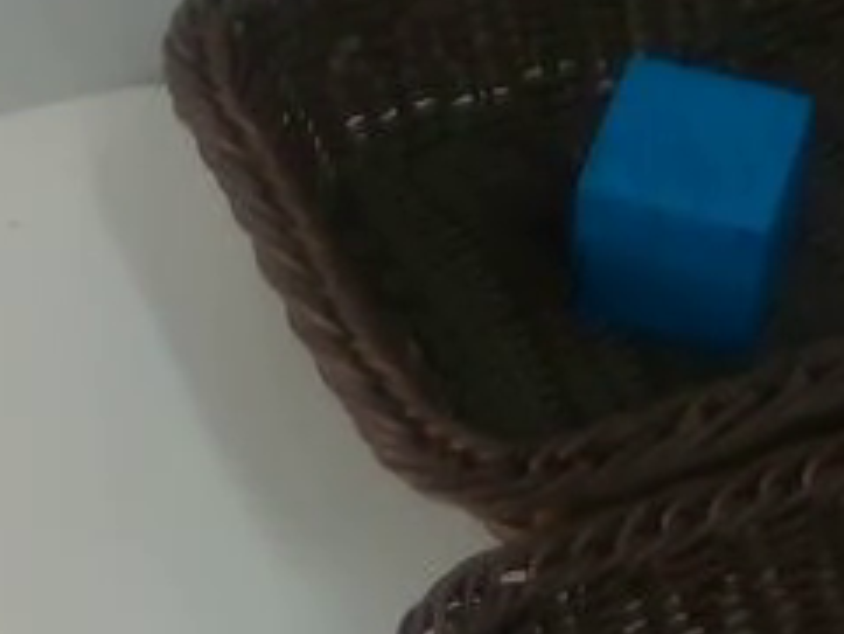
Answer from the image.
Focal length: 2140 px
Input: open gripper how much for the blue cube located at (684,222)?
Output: Approximately 5.3 cm
